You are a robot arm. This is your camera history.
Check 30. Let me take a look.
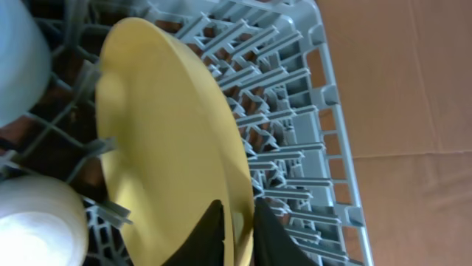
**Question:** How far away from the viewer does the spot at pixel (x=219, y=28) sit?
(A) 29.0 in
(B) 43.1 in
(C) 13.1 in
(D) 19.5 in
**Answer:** (C)

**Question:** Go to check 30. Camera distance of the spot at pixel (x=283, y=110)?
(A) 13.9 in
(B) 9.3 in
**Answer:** (A)

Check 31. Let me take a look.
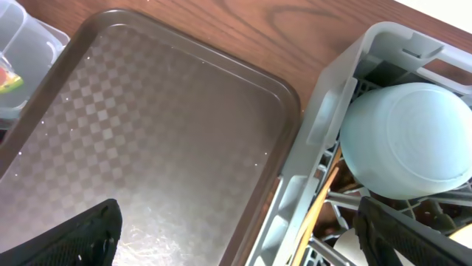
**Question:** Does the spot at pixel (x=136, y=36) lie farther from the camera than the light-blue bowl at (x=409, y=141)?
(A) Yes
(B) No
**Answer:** (A)

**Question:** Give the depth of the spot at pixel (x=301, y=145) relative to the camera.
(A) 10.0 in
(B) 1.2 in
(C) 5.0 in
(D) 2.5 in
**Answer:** (A)

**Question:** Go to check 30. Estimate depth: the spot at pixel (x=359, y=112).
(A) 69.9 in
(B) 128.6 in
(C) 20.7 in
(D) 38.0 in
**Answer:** (C)

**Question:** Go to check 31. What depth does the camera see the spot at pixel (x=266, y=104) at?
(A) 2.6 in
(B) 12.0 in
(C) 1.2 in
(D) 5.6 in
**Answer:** (B)

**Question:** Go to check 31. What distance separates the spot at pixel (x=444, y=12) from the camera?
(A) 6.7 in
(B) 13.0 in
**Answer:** (B)

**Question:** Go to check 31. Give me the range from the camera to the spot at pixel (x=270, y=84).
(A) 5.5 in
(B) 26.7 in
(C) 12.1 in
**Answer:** (C)

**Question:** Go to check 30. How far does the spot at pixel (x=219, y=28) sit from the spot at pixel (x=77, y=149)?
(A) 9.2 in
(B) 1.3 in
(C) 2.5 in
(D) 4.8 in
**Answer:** (A)

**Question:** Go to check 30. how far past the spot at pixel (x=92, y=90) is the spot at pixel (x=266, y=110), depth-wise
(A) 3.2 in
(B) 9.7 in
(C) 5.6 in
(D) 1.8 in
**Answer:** (C)

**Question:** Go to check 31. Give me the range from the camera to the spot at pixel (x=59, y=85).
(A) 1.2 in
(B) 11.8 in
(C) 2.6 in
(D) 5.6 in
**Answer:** (B)

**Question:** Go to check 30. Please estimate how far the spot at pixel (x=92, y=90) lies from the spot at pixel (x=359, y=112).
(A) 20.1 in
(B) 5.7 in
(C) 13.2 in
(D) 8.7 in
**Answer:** (A)

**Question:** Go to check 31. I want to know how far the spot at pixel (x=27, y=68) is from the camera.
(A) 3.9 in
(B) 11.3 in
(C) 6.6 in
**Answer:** (B)

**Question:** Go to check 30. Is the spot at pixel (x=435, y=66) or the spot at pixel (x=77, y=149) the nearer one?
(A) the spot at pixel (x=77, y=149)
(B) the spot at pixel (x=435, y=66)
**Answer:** (A)

